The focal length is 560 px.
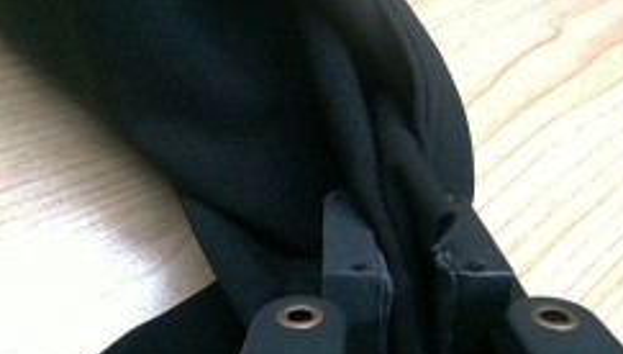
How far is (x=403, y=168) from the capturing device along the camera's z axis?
9.6 cm

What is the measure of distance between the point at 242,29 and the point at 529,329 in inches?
3.03

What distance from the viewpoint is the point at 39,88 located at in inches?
4.98

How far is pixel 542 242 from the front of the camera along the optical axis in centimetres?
15.8

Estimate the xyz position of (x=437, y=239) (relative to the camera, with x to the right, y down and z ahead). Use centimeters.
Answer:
(2.0, 1.0, 8.7)

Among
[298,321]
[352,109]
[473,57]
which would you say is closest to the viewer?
[298,321]

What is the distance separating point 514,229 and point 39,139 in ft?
0.41

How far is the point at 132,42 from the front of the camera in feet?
0.34

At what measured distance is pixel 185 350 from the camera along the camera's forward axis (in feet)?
0.31

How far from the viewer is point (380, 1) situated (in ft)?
0.35

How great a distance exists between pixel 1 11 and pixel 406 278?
0.09m

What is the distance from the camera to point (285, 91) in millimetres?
114

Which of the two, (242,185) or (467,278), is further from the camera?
(242,185)

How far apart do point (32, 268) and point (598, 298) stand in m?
0.15

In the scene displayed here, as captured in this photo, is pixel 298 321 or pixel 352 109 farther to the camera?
pixel 352 109

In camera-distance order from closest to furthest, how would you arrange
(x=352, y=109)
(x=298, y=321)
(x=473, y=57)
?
(x=298, y=321)
(x=352, y=109)
(x=473, y=57)

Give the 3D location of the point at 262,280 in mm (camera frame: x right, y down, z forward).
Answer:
(-9, 19, 100)

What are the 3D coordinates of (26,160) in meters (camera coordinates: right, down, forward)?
(-0.059, -0.003, 0.119)

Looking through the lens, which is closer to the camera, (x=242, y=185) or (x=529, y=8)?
(x=242, y=185)

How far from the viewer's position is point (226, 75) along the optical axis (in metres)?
0.11

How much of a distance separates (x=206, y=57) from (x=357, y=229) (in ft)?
0.14

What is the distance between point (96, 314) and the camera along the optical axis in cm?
10.9

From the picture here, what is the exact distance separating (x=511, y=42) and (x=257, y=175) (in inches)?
5.03
